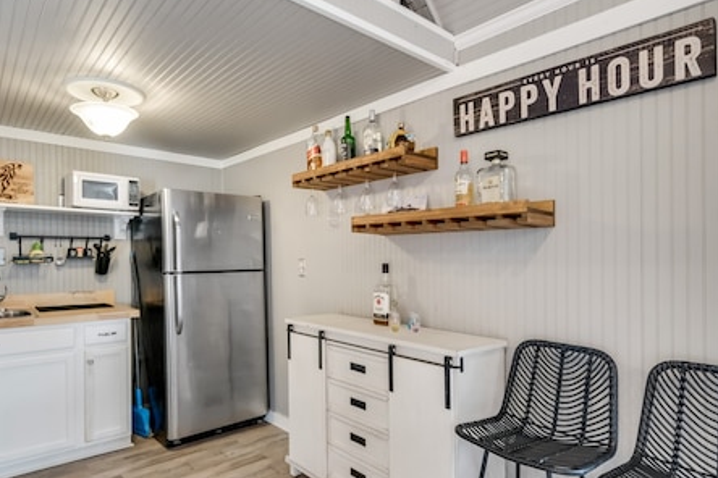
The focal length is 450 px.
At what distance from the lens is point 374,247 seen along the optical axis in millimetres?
2798

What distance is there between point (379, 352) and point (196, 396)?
65.1 inches

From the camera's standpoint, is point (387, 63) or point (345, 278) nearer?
point (387, 63)

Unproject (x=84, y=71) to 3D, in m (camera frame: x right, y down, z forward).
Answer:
(-1.39, -0.84, 2.18)

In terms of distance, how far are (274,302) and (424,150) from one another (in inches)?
73.6

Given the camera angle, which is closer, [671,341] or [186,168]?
[671,341]

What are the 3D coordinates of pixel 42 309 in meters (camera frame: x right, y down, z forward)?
(-2.31, 0.51, 3.05)

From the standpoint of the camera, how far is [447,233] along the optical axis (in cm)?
240

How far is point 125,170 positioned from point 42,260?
3.14ft

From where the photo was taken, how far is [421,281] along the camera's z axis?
2.52m

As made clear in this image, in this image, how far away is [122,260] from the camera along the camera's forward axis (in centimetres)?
352

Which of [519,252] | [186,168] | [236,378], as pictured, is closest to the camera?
[519,252]

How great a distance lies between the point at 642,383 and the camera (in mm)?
1765

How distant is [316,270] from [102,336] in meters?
1.51

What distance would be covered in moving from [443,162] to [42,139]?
2.89 m

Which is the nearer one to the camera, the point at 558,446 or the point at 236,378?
the point at 558,446

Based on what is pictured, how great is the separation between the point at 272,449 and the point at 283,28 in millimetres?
2594

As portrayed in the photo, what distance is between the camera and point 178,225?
10.0ft

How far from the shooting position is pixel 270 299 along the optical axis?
11.9ft

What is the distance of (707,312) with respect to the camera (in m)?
1.63

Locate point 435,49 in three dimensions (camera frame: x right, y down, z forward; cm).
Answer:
(35, -89, 223)

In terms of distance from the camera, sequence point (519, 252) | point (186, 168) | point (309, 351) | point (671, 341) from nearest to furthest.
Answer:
point (671, 341)
point (519, 252)
point (309, 351)
point (186, 168)

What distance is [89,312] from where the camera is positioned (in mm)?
2847
